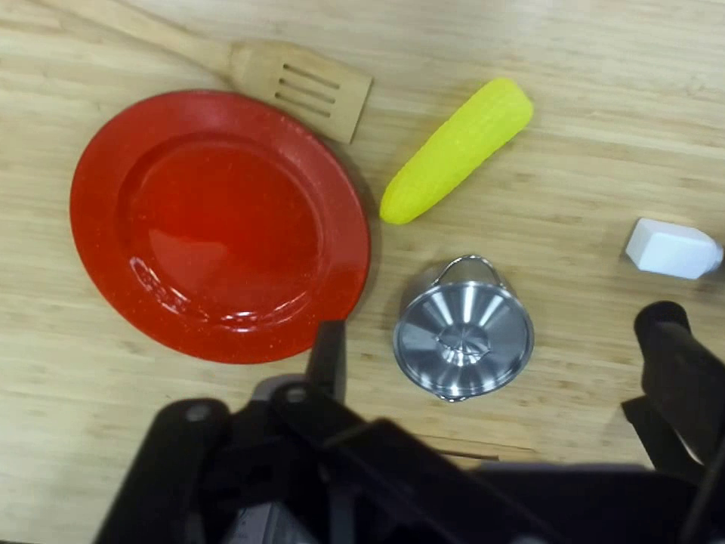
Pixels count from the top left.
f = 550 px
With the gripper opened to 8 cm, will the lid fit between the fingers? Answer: No
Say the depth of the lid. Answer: 47.6 cm
